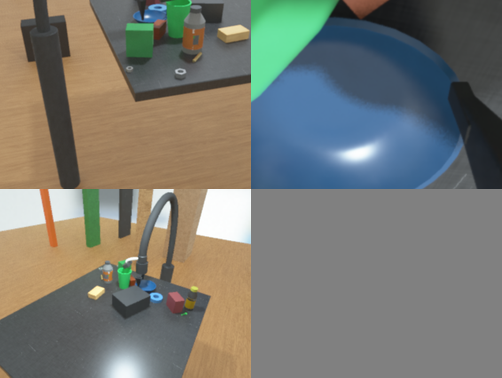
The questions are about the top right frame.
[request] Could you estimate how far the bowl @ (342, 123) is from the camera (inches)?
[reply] roughly 6.8 in
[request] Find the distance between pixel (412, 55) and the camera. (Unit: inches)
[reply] roughly 5.2 in
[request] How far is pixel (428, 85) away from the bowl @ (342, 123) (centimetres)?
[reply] roughly 5.2 cm
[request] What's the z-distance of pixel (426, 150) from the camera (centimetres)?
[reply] roughly 16.8 cm
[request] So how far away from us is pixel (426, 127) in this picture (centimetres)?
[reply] roughly 16.4 cm
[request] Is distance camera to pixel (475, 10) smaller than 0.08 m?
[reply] no
